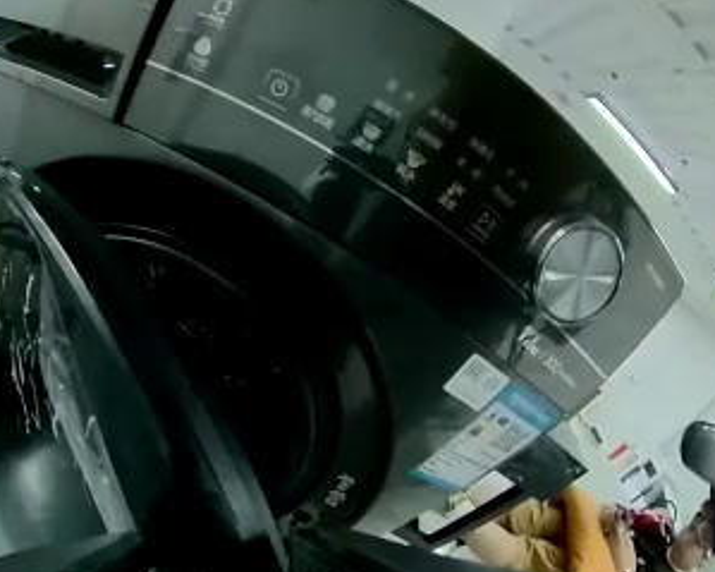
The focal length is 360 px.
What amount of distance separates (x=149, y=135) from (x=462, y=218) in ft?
0.636

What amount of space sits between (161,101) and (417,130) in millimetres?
148

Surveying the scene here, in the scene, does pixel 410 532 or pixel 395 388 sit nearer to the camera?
pixel 395 388

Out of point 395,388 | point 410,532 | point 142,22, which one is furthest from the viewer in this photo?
point 410,532

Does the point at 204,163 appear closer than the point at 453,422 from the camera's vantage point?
Yes

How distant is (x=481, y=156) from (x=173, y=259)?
0.206 meters

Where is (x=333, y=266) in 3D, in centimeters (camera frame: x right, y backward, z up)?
(-1.4, -23.1, 1.2)

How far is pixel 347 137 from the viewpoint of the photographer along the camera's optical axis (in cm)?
20.5

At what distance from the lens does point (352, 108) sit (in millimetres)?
200

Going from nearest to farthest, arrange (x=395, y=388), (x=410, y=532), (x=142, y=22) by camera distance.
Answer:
(x=142, y=22) → (x=395, y=388) → (x=410, y=532)

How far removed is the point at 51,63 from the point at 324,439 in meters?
0.363

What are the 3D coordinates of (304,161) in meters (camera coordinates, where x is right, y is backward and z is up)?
(-0.027, -0.209, 0.072)

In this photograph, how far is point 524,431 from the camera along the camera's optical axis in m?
0.283

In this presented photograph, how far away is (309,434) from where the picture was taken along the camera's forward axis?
29.4 centimetres

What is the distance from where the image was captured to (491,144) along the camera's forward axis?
21.1 centimetres

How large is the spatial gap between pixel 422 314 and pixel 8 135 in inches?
13.25

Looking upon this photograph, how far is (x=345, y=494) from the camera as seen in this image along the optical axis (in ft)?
1.066

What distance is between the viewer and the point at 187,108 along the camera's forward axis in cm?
19.4

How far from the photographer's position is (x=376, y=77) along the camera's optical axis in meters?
0.196

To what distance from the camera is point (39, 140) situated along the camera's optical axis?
193 millimetres

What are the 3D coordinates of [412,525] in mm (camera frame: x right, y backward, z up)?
(218, -1021, -719)

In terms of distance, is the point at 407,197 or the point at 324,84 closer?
the point at 324,84

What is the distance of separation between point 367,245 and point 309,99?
0.089 m
